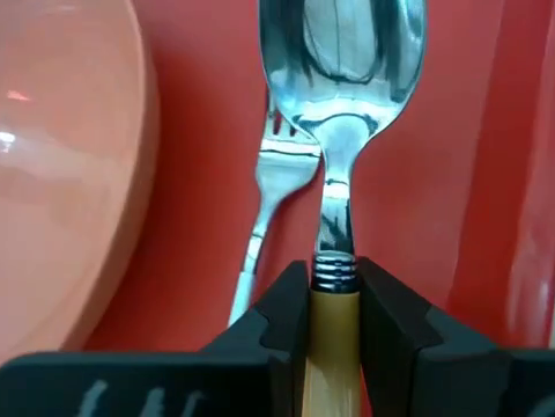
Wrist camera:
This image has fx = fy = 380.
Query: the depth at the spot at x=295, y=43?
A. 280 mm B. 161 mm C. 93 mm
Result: C
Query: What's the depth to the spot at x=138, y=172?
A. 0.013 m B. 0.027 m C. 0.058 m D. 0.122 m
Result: D
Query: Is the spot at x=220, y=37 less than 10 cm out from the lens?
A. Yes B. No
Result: B
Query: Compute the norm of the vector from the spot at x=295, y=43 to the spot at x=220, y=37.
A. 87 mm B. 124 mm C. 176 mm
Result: A
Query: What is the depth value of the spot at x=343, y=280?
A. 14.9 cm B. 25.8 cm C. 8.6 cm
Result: C
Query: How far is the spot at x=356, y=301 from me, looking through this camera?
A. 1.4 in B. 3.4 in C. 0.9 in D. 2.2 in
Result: B
